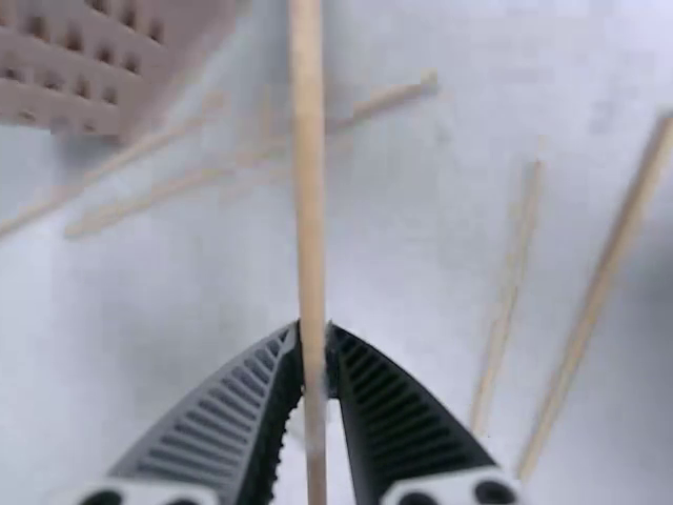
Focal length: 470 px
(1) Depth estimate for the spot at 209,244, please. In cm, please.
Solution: The spot at 209,244 is at a depth of 23.0 centimetres.
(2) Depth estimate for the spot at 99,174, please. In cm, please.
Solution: The spot at 99,174 is at a depth of 23.3 centimetres.
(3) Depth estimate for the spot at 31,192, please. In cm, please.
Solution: The spot at 31,192 is at a depth of 24.3 centimetres.
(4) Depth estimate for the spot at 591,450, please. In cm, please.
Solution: The spot at 591,450 is at a depth of 21.4 centimetres.
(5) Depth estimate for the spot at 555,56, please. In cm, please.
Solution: The spot at 555,56 is at a depth of 18.8 centimetres.
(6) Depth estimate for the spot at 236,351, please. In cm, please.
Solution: The spot at 236,351 is at a depth of 23.8 centimetres.
